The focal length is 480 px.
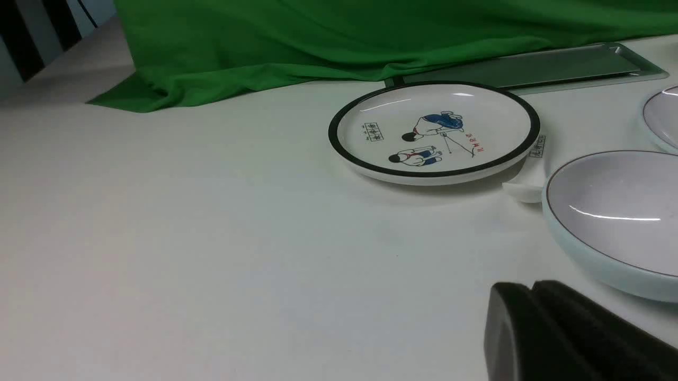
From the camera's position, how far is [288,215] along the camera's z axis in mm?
394

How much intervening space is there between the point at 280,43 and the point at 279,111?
10.5 centimetres

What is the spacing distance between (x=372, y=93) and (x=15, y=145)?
42.9 cm

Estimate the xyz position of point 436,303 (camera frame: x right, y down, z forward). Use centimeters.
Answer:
(6.0, 6.7, 30.0)

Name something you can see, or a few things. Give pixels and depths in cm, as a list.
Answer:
- bowl (614,217): 34.6 cm

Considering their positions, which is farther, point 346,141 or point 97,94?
point 97,94

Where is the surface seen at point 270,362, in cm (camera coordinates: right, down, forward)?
(-4.1, 9.7, 28.0)

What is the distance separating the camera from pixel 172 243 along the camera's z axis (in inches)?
15.00

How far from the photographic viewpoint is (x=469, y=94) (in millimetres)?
499

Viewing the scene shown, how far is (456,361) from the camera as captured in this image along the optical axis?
26.5 centimetres

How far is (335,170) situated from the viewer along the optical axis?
0.441m

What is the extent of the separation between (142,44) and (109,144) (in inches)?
5.58

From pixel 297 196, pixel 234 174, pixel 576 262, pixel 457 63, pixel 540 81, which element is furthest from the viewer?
pixel 457 63

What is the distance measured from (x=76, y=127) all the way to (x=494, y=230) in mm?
514

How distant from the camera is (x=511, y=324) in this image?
0.097m

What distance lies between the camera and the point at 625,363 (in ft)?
0.280

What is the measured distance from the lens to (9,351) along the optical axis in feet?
1.018

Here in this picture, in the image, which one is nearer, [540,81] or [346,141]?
[346,141]
